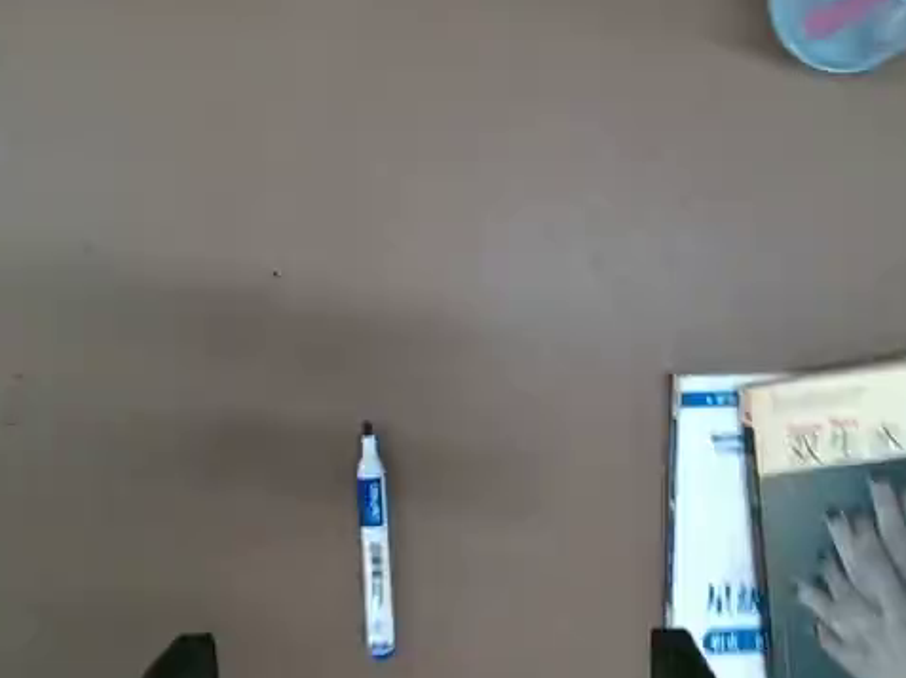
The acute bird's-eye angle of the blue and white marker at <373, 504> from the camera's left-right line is 88°.
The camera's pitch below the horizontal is 87°.
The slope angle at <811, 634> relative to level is 5°.
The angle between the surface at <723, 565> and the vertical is 87°.
